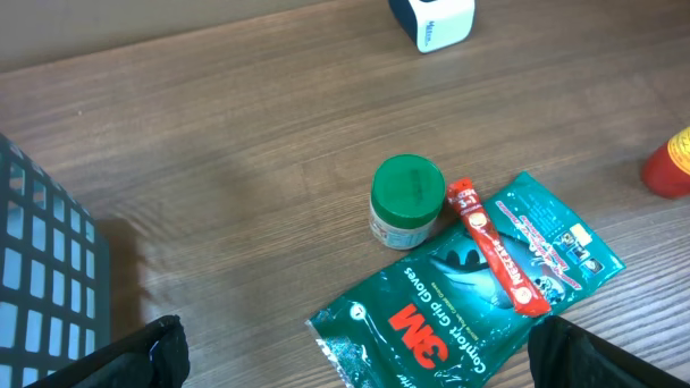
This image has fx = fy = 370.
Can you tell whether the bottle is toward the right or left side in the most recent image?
right
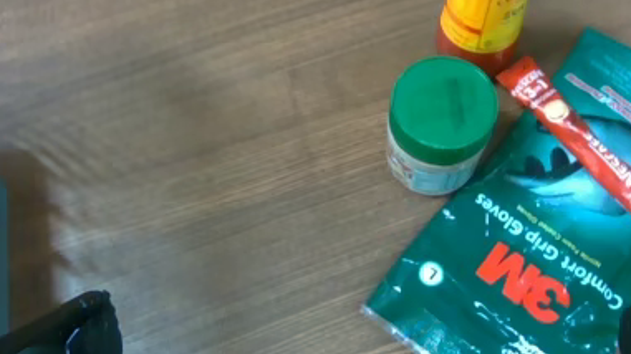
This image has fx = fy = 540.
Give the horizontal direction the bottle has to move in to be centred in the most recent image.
left
